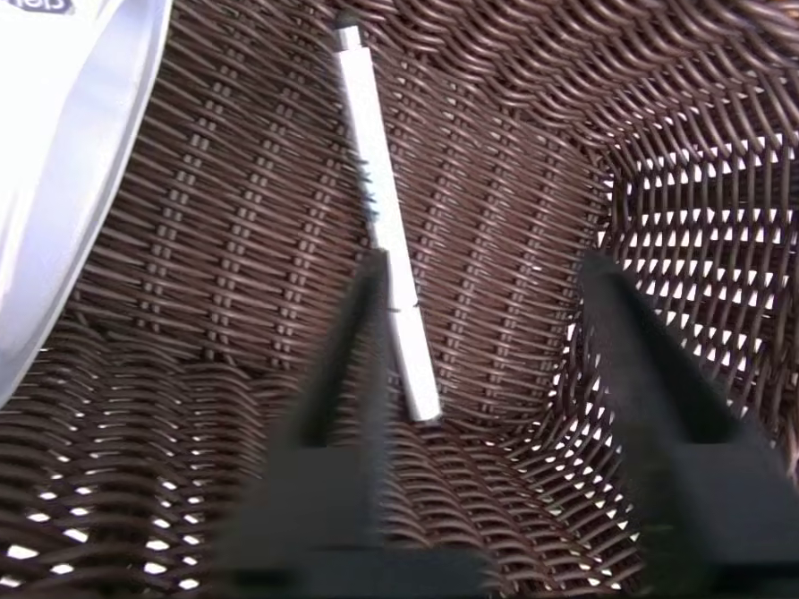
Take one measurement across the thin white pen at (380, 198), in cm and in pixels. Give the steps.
Actual size ≈ 14.2 cm
Edges: (346, 27), (425, 421)
Size in pixels = √((425 − 346)² + (421 − 27)²) = 402 px
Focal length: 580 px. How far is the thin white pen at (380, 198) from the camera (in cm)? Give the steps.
Distance from the camera = focal length × actual size / size in pixels = 580 × 14.2 / 402 = 20.5 cm
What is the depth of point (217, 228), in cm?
19.0
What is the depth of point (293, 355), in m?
0.203
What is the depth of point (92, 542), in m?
0.105
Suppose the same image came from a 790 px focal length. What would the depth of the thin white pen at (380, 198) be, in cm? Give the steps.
Distance from the camera = focal length × actual size / size in pixels = 790 × 14.2 / 402 = 27.9 cm
